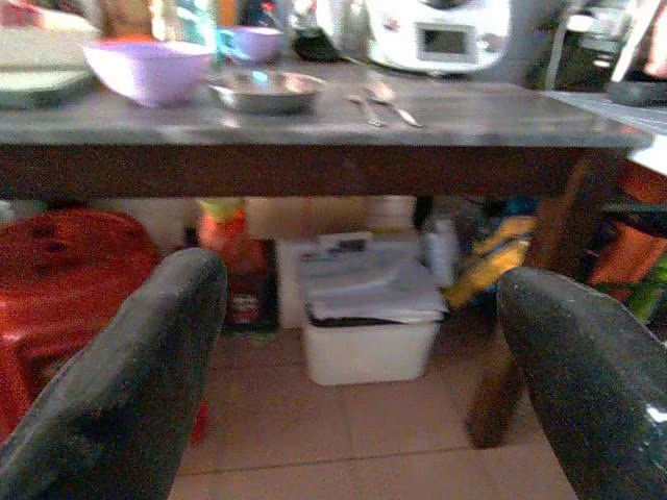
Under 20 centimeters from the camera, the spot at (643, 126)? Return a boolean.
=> false
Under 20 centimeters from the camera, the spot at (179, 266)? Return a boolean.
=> true
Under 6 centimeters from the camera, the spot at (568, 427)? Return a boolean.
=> false
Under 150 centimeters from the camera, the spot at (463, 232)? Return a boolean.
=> true
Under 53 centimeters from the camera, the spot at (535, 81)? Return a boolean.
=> false
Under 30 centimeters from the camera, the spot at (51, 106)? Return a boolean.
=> false
